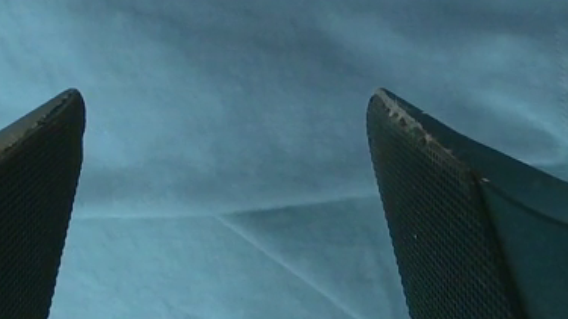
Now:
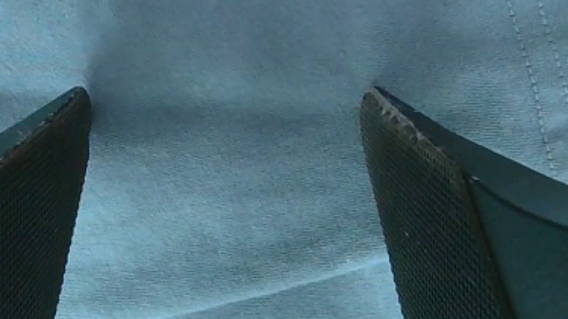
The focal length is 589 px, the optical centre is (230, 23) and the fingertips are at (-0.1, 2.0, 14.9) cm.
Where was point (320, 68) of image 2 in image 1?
[385, 23]
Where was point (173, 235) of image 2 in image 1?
[251, 144]
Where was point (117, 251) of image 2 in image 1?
[202, 151]
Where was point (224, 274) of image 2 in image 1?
[289, 182]
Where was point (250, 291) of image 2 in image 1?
[308, 197]
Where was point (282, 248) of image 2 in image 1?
[337, 167]
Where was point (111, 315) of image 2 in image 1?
[190, 203]
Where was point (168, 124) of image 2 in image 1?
[260, 54]
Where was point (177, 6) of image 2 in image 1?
out of view
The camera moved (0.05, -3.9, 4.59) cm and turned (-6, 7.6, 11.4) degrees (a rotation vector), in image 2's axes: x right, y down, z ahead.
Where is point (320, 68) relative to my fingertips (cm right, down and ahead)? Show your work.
Same point in image 1: (385, 23)
Lens distortion: small
Without the rotation = (385, 23) rotated by (6, -7.6, -11.4) degrees = (296, -60)
Shift in y = -60 - 68 = -128 px
Pixels from centre = -60 - 23 = -83 px
Depth = (focal length * move down - pixels from centre * move ahead) / shift = (589 * (-3.9) - (-83) * 4.59) / (-128) = (-2297.1 - (-380.97)) / (-128) = -1916.13 / (-128) = 15.0 cm
Right of the camera = (x - centre x) * depth / focal length = (320 - 230) * 15.0 / 589 = 2.3 cm
Down from the camera = (y - centre y) * depth / focal length = (68 - 23) * 15.0 / 589 = 1.1 cm
From the fingertips = (right, down, depth) - fingertips = (2.3, 1.1, 15.0) - (-0.1, 2.0, 14.9) = (2.4, -0.9, 0.1) cm
Is that point where the fingertips would close? maybe
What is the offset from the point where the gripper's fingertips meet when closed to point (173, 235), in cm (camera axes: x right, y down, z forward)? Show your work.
Same point in image 1: (251, 144)
Lens distortion: small
Without the rotation = (251, 144) rotated by (6, -7.6, -11.4) degrees = (191, 83)
Shift in y = 83 - 235 = -152 px
Pixels from centre = 83 - 23 = 60 px
Depth = (focal length * move down - pixels from centre * move ahead) / shift = (589 * (-3.9) - 60 * 4.59) / (-152) = (-2297.1 - 275.4) / (-152) = -2572.5 / (-152) = 16.9 cm
Right of the camera = (x - centre x) * depth / focal length = (173 - 230) * 16.9 / 589 = -1.6 cm
Down from the camera = (y - centre y) * depth / focal length = (235 - 23) * 16.9 / 589 = 6.1 cm
From the fingertips = (right, down, depth) - fingertips = (-1.6, 6.1, 16.9) - (-0.1, 2.0, 14.9) = (-1.5, 4.1, 2.0) cm
Is that point where the fingertips would close? no
